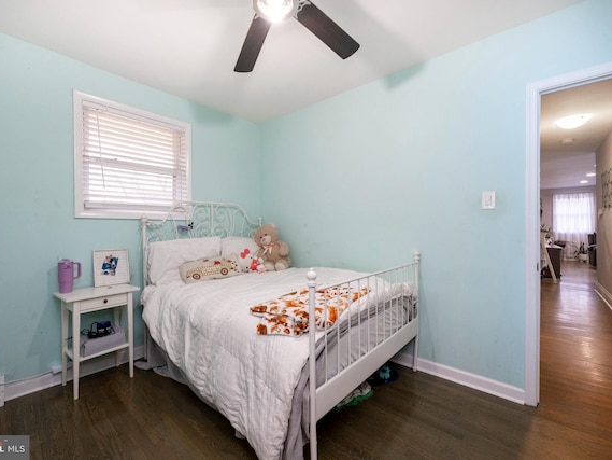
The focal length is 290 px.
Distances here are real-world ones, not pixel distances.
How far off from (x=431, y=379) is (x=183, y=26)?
299 cm

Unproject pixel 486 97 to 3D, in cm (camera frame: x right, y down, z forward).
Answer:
(124, -91, 200)

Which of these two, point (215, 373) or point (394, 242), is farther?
point (394, 242)

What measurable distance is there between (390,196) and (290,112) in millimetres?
1553

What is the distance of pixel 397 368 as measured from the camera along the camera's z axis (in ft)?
7.61

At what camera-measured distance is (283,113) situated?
3.24 meters

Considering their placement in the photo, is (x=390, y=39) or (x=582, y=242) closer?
(x=390, y=39)

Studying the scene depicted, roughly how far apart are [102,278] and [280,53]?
2.21m

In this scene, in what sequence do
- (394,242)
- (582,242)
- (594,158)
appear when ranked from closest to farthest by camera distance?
(394,242) → (594,158) → (582,242)

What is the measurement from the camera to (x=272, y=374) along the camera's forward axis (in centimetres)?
129

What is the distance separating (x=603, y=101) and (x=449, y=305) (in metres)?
2.85

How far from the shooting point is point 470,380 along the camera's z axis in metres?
2.06

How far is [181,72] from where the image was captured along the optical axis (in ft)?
7.69

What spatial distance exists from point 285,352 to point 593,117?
449cm

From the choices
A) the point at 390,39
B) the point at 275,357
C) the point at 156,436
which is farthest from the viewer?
the point at 390,39

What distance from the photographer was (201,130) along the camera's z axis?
2.94m

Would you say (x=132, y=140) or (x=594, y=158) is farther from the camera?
(x=594, y=158)

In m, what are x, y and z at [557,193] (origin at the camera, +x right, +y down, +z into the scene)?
(8.14, -1.18, 9.51)

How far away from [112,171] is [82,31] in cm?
99

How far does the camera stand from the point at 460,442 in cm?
153

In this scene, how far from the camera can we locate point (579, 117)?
3.35 meters

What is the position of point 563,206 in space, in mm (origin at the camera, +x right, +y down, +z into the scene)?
(8248, -760, 9444)

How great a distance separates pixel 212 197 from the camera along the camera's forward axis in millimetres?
3039
